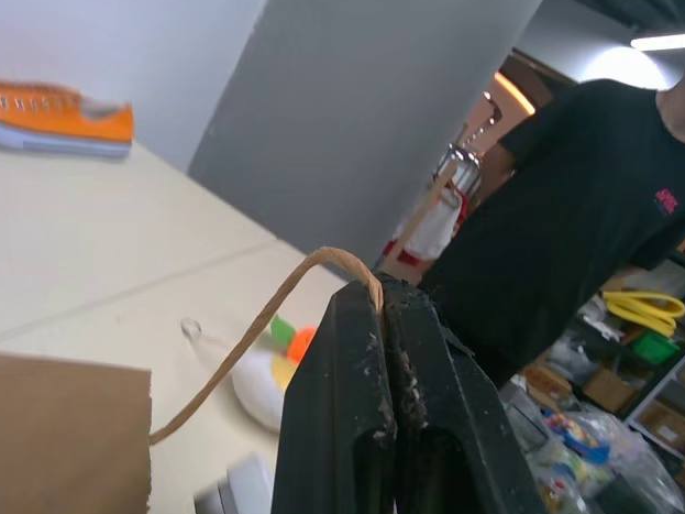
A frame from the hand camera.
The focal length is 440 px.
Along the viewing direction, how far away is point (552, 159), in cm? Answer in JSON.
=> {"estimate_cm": 89.9}
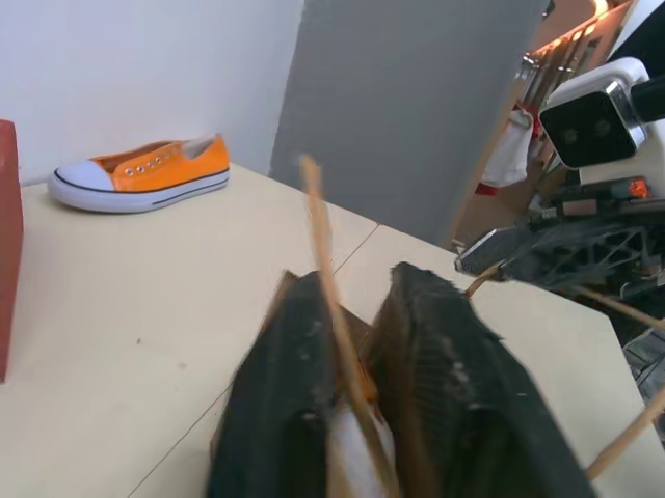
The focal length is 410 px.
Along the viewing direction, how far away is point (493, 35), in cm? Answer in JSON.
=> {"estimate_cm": 87.1}
